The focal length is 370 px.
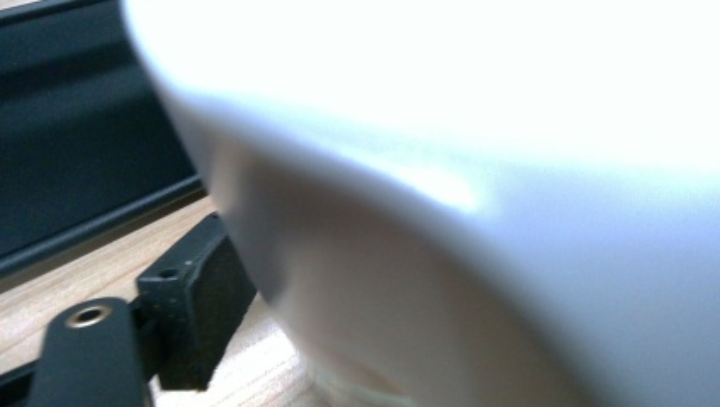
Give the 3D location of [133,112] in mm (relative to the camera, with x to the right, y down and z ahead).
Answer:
(-114, -46, 184)

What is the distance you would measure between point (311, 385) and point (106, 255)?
105 millimetres

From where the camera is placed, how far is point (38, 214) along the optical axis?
0.490ft

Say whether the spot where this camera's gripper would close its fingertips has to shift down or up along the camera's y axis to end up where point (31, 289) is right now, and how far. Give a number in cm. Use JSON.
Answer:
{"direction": "down", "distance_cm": 2.8}

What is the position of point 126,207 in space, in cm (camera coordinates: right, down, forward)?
(-10.0, 0.2, 15.7)

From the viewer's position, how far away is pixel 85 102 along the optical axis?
186 millimetres

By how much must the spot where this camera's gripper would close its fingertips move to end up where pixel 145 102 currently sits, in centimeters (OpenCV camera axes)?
(-12.1, -5.9, 7.6)

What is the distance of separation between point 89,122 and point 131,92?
26 mm

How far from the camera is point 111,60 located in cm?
20.6

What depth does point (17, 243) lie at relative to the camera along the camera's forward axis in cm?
14.3

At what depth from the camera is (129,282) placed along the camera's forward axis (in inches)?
5.87

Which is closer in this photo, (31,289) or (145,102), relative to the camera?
(31,289)

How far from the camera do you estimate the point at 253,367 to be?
133mm

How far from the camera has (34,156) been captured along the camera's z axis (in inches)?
6.48

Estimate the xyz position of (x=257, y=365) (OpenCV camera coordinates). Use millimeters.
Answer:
(-37, 59, 133)

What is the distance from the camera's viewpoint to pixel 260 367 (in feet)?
0.436

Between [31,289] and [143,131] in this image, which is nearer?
[31,289]

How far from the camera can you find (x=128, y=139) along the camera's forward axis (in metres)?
0.174

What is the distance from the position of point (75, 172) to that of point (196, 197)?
5.1cm

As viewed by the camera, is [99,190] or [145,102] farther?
[145,102]

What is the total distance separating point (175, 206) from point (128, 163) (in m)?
0.028

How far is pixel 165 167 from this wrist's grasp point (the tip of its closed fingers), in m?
0.116

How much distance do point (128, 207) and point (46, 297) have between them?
45 mm
